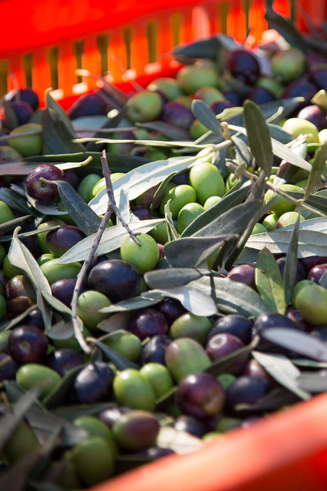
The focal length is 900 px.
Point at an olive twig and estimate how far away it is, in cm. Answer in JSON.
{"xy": [92, 252], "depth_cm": 37.3}
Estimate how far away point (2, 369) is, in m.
0.350
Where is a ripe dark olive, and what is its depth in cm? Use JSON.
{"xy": [114, 280], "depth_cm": 37.1}
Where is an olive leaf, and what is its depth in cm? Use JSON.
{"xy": [142, 179], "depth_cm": 44.2}
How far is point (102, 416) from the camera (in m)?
0.324
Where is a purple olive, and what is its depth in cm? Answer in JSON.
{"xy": [200, 395], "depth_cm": 31.9}
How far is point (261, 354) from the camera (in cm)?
33.9
